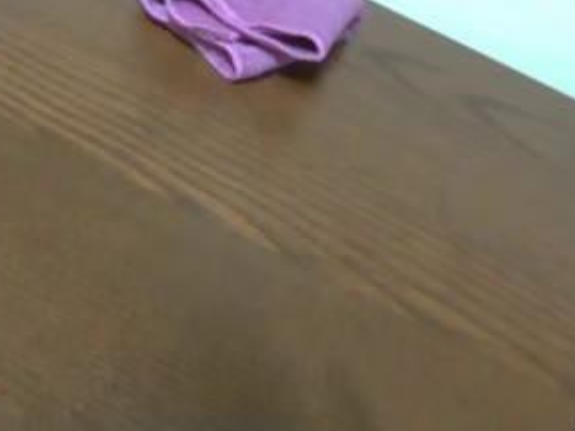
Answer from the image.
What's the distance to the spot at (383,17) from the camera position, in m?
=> 0.580 metres
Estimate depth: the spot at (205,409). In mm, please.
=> 256 millimetres
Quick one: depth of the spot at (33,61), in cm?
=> 36.8 centimetres
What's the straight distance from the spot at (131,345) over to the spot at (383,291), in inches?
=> 5.3 inches
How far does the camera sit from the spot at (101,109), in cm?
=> 35.9 centimetres
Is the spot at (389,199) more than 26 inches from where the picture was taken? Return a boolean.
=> false
